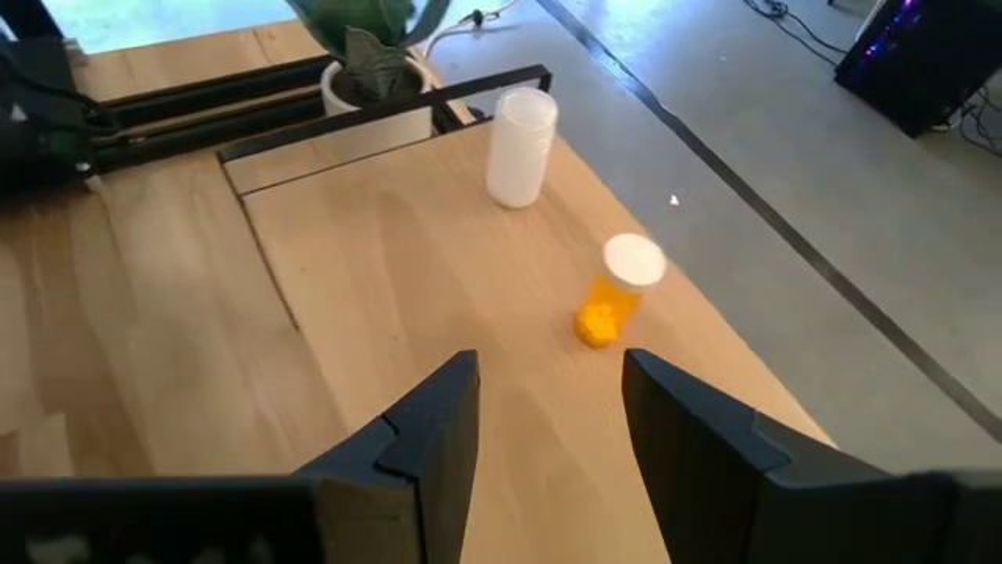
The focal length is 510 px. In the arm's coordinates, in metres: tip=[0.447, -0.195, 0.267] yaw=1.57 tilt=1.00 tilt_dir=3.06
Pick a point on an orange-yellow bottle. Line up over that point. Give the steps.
Orange-yellow bottle: pixel (616, 293)
Going straight down, the gripper lands at: (503, 505)
Error right in the image ≈ 0.043 m
Error up in the image ≈ 0.075 m
Image right, in the arm's axes = (cos(yaw), sin(yaw)) = (cos(1.57), sin(1.57)) = (0.001, 1.000)
Image up, in the arm's axes = (-sin(yaw), cos(yaw)) = (-1.000, 0.001)
Move = error right × image right + error up × image up = 0.043 × (0.001, 1.000) + 0.075 × (-1.000, 0.001) = (-0.075, 0.043) m
New position = tip + move = (0.447, -0.195) + (-0.075, 0.043) = (0.372, -0.152) m
Distance to move = √((-0.075)² + 0.043²) = 0.086 m
Lined up before moving (within 0.02 m)? 0.086 ≥ 0.02, so no
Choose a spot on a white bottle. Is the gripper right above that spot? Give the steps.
White bottle: pixel (520, 148)
Going straight down, the gripper lands at: (503, 505)
Error right in the image ≈ 0.003 m
Error up in the image ≈ 0.163 m
Image right, in the arm's axes = (cos(yaw), sin(yaw)) = (cos(1.57), sin(1.57)) = (0.001, 1.000)
Image up, in the arm's axes = (-sin(yaw), cos(yaw)) = (-1.000, 0.001)
Move = error right × image right + error up × image up = 0.003 × (0.001, 1.000) + 0.163 × (-1.000, 0.001) = (-0.163, 0.003) m
New position = tip + move = (0.447, -0.195) + (-0.163, 0.003) = (0.284, -0.192) m
Distance to move = √((-0.163)² + 0.003²) = 0.163 m
Lined up (within 0.02 m)? 0.163 ≥ 0.02, so no
